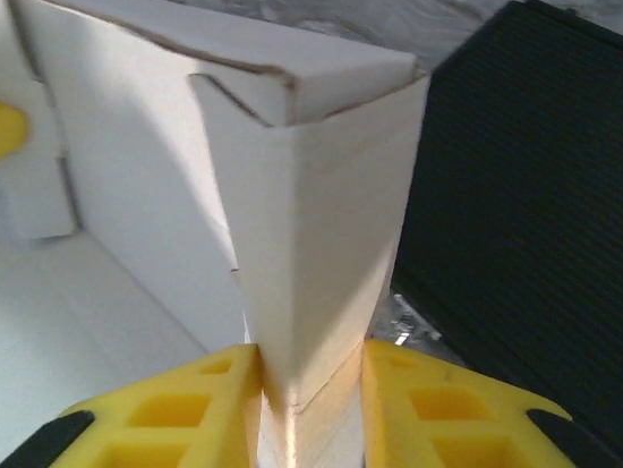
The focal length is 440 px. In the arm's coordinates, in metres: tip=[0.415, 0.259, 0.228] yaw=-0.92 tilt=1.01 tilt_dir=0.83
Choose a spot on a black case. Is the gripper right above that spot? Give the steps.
Black case: at (542, 207)
Where the gripper would land: (310, 364)
Offset right in the image ≈ 0.089 m
Offset up in the image ≈ 0.094 m
Image right, in the arm's axes = (cos(yaw), sin(yaw)) = (cos(-0.92), sin(-0.92)) = (0.606, -0.796)
Image up, in the arm's axes = (-sin(yaw), cos(yaw)) = (0.796, 0.606)
Move = offset right * image right + offset up * image up = 0.089 * (0.606, -0.796) + 0.094 * (0.796, 0.606) = (0.129, -0.014) m
Goal = tip + move = (0.415, 0.259) + (0.129, -0.014) = (0.544, 0.245) m
Length of the move = sqrt(0.129^2 + (-0.014)^2) = 0.130 m
Lined up (within 0.02 m)? 0.130 >= 0.02, so no
